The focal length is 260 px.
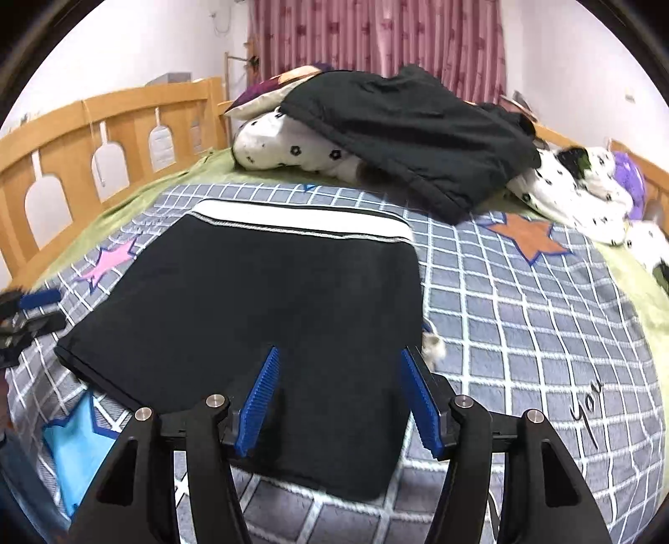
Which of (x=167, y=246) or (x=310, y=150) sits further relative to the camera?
(x=310, y=150)

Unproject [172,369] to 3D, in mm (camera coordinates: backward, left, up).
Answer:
(-144, 114, -58)

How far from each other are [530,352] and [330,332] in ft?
0.663

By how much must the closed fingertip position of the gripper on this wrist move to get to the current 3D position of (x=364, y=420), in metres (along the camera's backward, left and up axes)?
(-0.001, -0.013, -0.039)

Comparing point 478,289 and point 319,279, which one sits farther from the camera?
point 478,289

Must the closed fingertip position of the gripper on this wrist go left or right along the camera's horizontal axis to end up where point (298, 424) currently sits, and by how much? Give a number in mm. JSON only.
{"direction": "left", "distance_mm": 23}

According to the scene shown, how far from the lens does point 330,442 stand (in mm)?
121

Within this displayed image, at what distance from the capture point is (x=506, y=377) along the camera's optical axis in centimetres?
18.1

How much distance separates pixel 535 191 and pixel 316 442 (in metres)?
0.698

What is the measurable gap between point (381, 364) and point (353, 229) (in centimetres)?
14.2

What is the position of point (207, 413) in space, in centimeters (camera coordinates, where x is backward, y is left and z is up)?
(-6.4, 4.0, -3.9)

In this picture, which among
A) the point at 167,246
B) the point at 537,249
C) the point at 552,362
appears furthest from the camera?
the point at 537,249

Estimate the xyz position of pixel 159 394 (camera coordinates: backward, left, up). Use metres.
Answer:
(-0.129, 0.118, -0.072)

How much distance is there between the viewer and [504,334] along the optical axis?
8.66 inches

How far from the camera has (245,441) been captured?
0.061 m

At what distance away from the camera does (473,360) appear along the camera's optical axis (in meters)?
0.200

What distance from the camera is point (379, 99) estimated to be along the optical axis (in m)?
0.419

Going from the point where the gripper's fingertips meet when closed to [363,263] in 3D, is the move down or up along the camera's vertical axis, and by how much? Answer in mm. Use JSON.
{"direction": "up", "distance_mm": 54}

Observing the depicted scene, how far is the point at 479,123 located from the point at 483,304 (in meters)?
0.360

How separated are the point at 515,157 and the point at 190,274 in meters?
0.560

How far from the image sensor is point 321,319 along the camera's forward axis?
0.177 meters

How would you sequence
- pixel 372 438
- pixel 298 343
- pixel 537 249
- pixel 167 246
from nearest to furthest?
pixel 372 438 → pixel 298 343 → pixel 167 246 → pixel 537 249

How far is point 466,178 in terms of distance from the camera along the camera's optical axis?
373 millimetres

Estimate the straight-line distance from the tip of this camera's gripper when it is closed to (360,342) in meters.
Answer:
0.036

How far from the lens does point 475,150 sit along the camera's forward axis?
0.370 metres

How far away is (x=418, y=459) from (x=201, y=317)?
0.189 meters

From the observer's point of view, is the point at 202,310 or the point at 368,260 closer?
the point at 202,310
